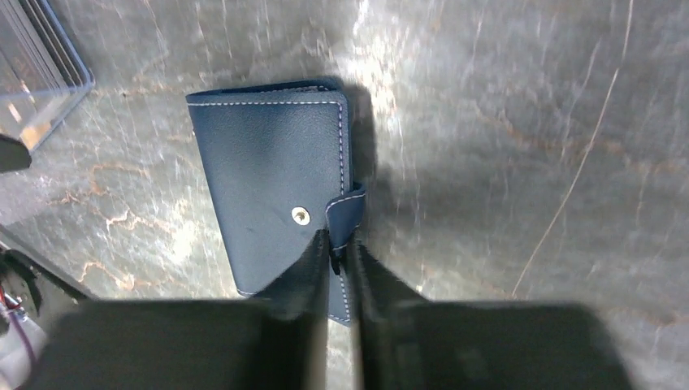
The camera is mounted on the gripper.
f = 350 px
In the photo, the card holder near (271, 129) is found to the left of the gripper.
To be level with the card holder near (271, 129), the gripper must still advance 2.9 centimetres.
